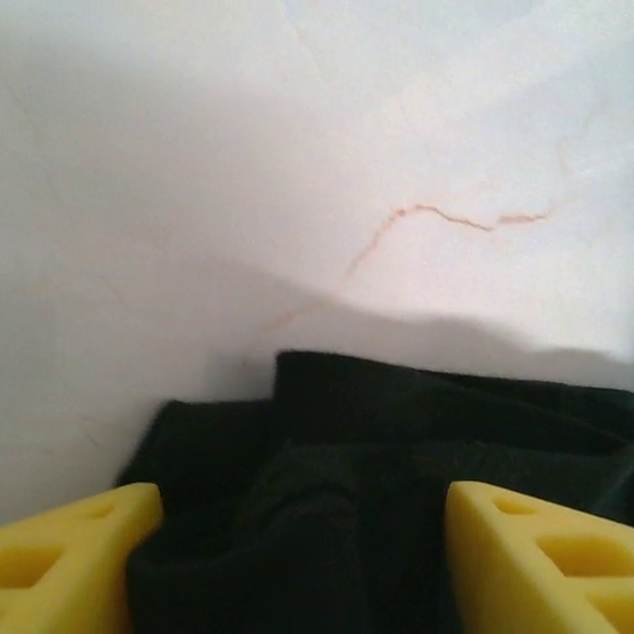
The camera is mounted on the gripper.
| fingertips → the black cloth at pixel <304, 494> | 0.9 cm |
